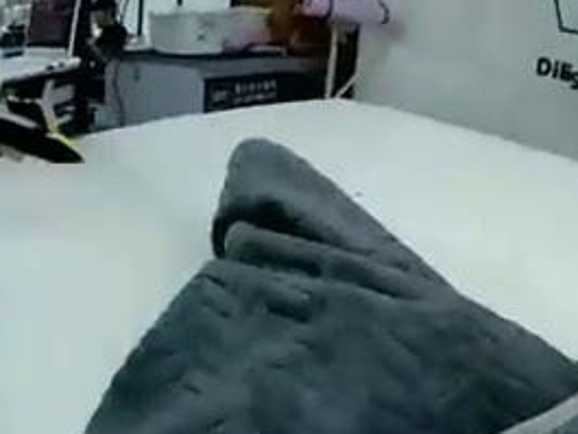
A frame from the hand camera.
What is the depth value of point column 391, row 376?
19.0 centimetres.
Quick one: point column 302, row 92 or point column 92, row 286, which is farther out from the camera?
Point column 302, row 92.
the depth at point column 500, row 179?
66.6 centimetres.
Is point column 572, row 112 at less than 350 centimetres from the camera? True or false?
True.
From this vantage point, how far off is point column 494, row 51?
230.8 centimetres.
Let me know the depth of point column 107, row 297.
33.3 centimetres.
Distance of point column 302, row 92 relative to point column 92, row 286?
248.4 centimetres.
